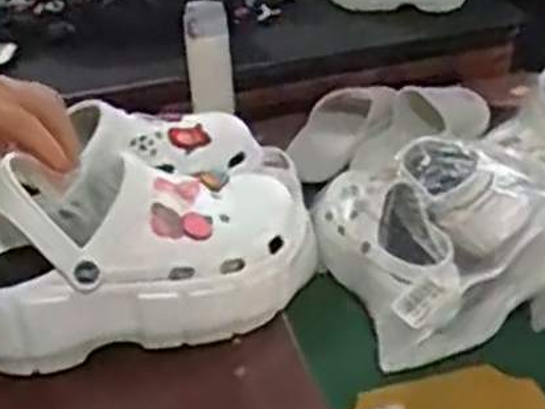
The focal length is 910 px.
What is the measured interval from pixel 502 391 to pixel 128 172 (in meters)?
0.50

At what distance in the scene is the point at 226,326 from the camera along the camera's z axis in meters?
0.63

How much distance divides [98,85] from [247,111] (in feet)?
0.75

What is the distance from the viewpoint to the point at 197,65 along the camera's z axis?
1.28 m

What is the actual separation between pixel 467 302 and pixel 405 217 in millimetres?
114

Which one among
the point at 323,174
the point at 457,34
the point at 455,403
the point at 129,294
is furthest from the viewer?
the point at 457,34

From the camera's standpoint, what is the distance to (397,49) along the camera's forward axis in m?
1.39

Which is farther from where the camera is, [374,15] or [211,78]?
[374,15]

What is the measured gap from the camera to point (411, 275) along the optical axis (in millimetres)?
992

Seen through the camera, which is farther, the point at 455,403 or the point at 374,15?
the point at 374,15

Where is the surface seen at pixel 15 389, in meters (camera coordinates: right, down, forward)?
(-0.172, 0.124, 0.606)

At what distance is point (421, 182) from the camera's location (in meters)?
1.03

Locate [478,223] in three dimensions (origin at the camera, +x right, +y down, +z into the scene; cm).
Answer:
(21.8, 2.0, 98.9)

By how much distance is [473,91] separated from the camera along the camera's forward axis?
140.9cm

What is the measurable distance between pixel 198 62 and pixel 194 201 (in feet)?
2.23

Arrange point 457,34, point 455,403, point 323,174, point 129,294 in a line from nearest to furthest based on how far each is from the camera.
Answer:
point 129,294
point 455,403
point 323,174
point 457,34

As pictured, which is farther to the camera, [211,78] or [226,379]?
[211,78]

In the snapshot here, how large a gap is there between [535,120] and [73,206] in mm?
667

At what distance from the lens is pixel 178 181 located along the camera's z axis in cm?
63.3

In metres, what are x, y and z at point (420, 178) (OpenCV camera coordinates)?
(0.164, -0.029, 1.030)

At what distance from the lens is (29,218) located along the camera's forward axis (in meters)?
0.61

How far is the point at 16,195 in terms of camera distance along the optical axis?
59.2cm

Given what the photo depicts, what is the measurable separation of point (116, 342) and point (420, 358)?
41.6cm
